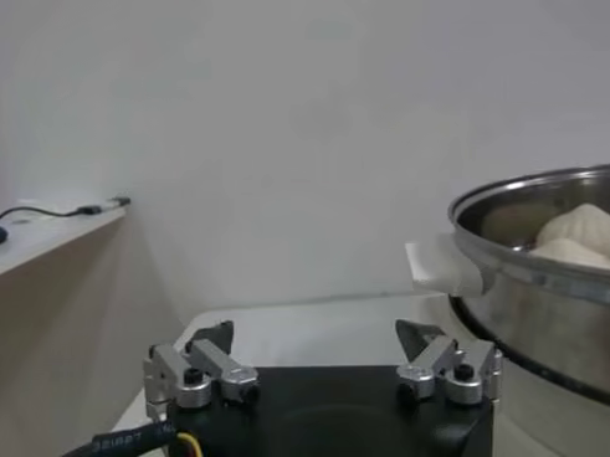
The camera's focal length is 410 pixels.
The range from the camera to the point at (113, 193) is 707mm.
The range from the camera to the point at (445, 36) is 573mm.
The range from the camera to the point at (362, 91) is 608mm.
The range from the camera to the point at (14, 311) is 802mm.
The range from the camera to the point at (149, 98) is 655mm.
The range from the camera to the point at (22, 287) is 784mm.
